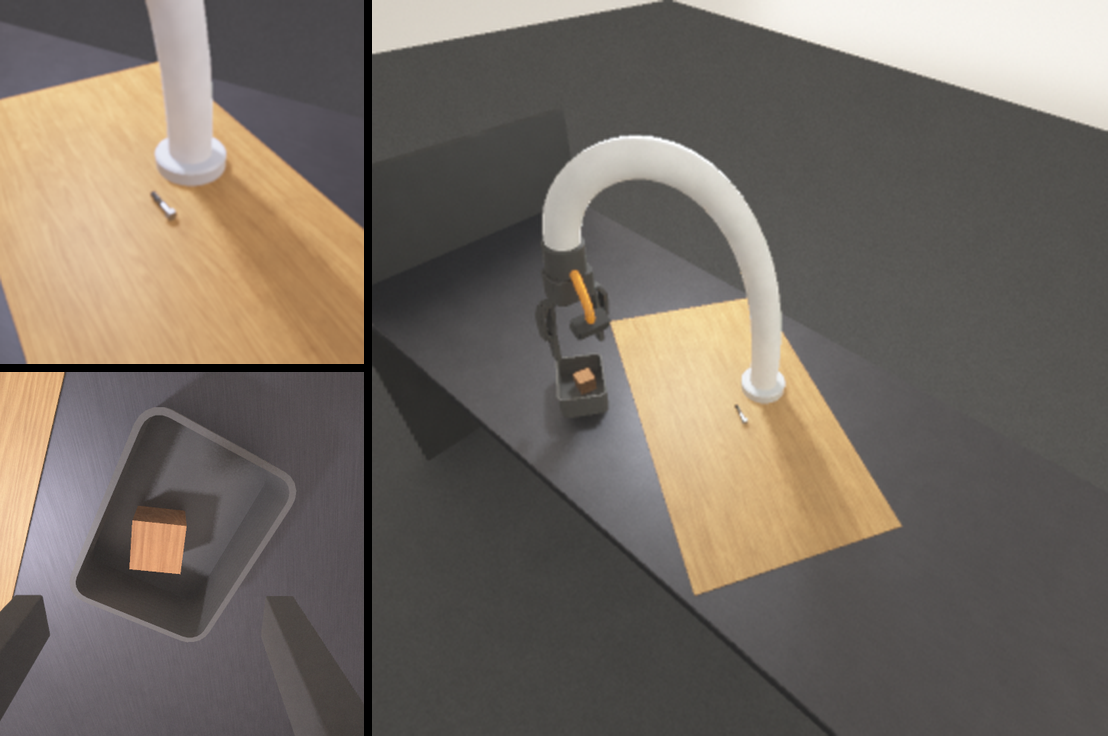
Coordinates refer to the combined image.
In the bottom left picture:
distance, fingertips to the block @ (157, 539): 8.3 cm
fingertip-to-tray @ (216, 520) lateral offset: Right by 3.3 cm
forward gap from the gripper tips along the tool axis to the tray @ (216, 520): 11.5 cm
